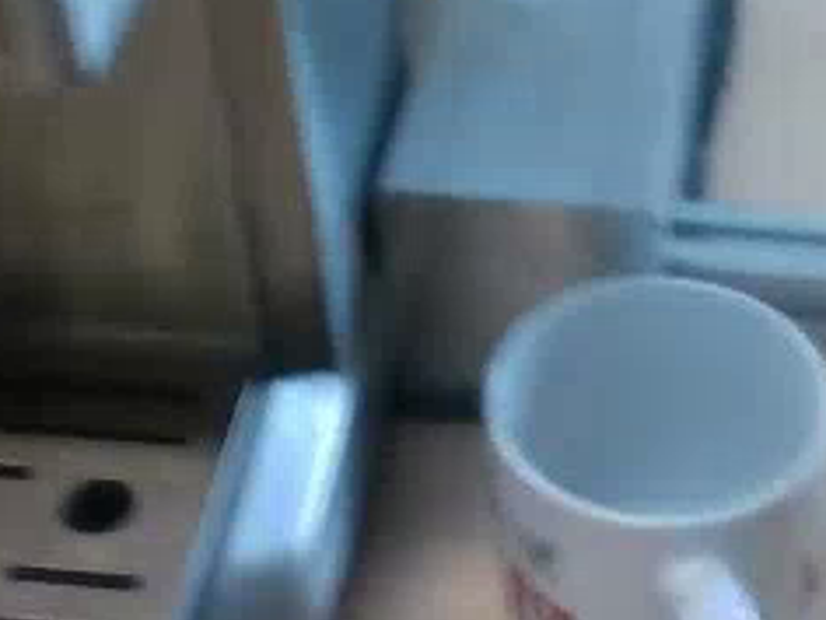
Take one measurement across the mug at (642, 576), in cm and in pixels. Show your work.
True span ≈ 7.7 cm
Opposite edges: (502, 576), (824, 576)
Span in pixels = 824 − 502 = 322 px
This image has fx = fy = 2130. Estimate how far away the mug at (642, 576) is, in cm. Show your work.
Depth = focal length × true span / span in pixels = 2130 × 7.7 / 322 = 50.9 cm
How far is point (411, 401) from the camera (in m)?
0.630
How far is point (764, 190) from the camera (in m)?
0.697
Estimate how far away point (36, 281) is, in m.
0.573
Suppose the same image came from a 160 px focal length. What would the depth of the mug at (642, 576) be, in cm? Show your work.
Depth = focal length × true span / span in pixels = 160 × 7.7 / 322 = 3.8 cm
